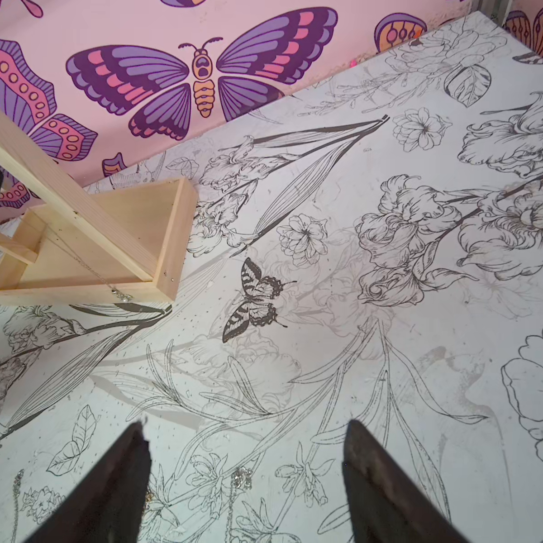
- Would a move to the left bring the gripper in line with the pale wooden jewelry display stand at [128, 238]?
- yep
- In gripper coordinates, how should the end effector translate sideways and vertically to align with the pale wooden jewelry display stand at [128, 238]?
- 117 millimetres left; 25 millimetres down
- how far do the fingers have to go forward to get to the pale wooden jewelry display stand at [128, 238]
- 221 millimetres
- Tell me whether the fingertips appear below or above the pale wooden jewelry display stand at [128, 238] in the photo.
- below
